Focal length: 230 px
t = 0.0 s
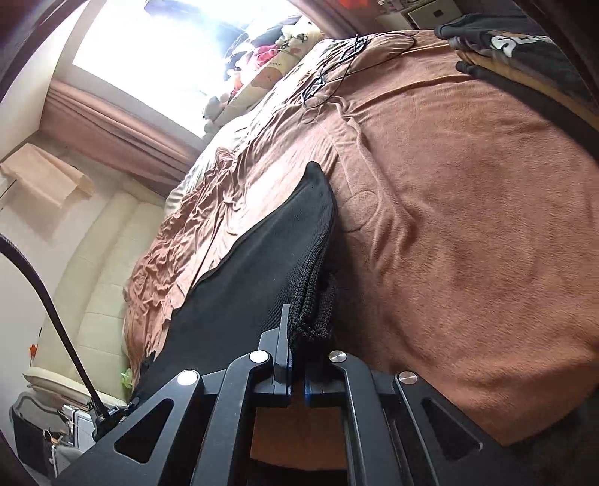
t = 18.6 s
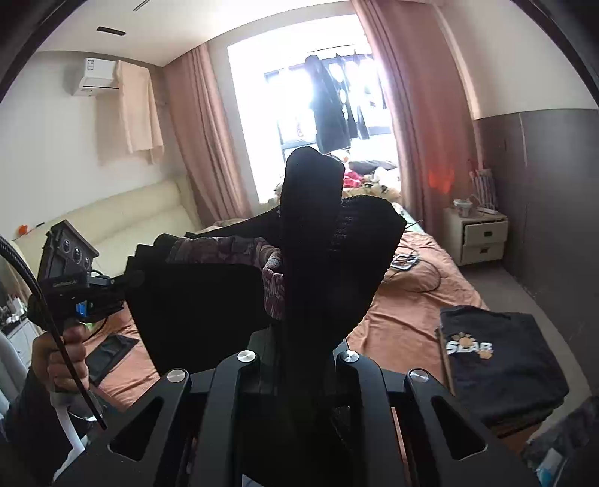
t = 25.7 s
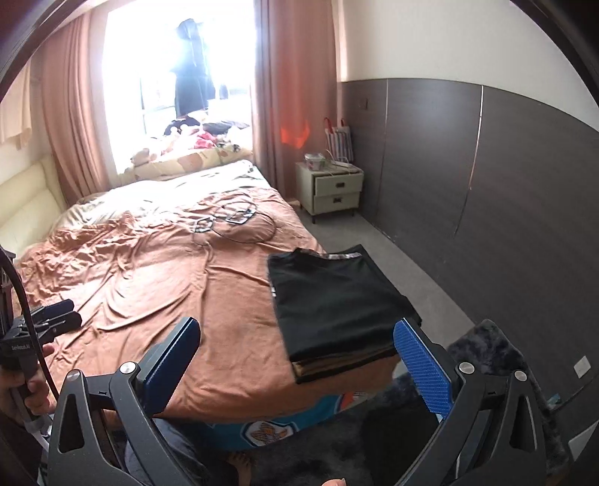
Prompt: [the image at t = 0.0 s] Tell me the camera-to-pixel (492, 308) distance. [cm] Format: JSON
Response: {"result_cm": 10.3}

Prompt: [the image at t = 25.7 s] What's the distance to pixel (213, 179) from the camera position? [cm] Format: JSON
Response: {"result_cm": 119.8}

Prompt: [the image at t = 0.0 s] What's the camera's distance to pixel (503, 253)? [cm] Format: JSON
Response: {"result_cm": 10.9}

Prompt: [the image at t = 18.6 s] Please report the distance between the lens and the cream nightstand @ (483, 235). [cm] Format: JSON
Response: {"result_cm": 131.4}

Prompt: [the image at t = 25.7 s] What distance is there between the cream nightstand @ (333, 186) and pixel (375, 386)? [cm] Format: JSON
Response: {"result_cm": 132.3}

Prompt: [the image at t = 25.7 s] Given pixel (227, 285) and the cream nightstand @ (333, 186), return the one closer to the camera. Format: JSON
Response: {"result": "pixel (227, 285)"}

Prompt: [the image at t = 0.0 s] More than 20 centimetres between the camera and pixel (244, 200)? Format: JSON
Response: {"result": true}

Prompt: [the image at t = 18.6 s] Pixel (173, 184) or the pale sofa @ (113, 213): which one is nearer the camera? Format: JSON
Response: {"result": "pale sofa @ (113, 213)"}

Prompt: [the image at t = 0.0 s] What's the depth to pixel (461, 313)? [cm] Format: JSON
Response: {"result_cm": 12.0}

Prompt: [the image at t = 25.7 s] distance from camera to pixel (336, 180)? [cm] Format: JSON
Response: {"result_cm": 151.3}

